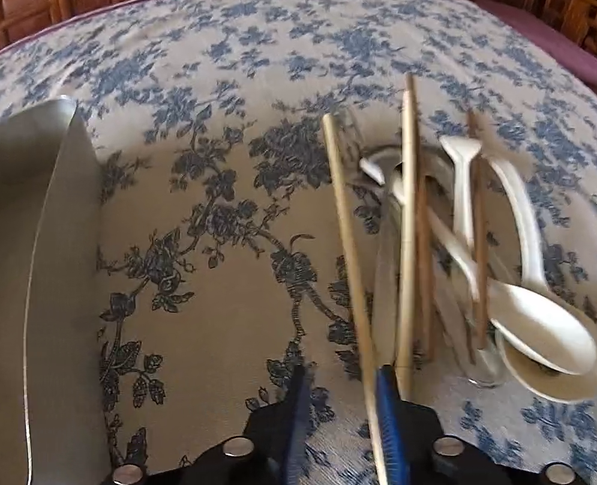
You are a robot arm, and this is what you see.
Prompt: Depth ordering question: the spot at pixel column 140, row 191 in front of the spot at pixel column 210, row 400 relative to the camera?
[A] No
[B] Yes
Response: A

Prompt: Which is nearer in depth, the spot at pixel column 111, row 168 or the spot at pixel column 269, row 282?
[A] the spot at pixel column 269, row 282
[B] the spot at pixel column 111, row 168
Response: A

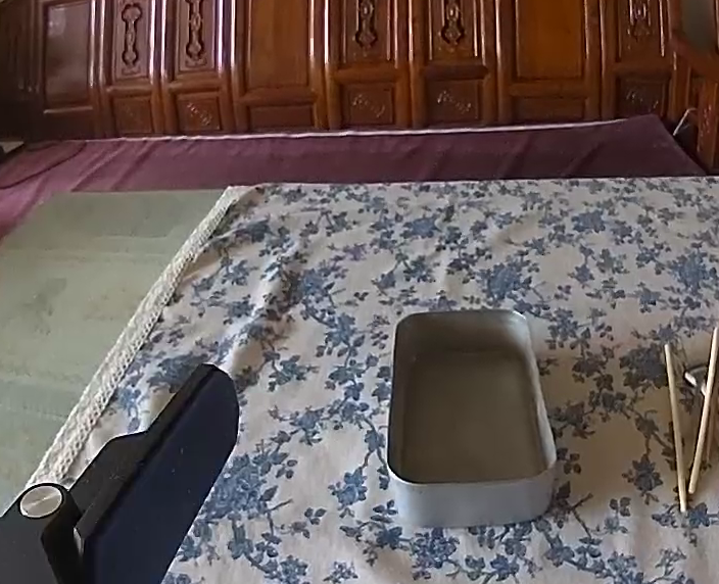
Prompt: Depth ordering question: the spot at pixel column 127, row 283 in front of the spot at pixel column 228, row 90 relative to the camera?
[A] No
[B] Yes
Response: B

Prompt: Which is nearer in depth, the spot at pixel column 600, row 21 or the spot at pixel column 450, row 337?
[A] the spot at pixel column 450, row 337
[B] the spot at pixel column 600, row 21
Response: A

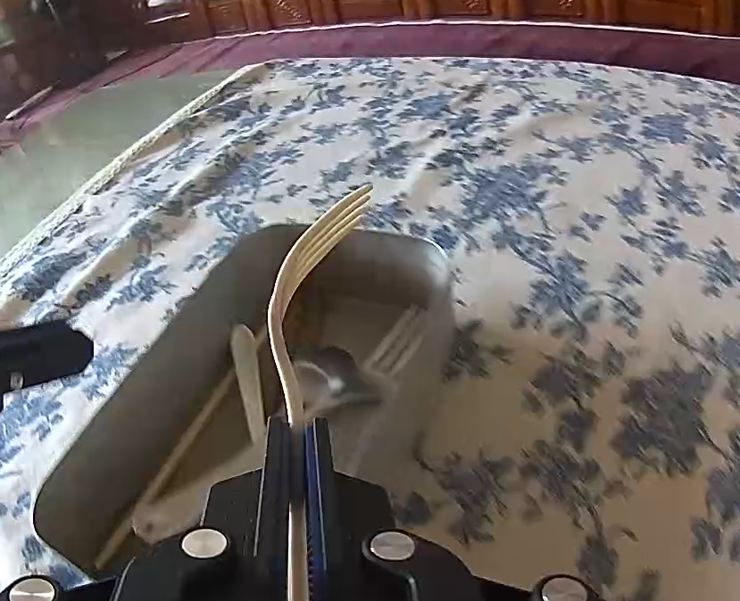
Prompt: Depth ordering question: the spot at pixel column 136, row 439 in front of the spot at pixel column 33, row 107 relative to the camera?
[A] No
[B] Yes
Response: B

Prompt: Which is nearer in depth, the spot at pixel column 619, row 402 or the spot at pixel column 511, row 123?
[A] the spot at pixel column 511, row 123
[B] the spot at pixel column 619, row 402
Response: B

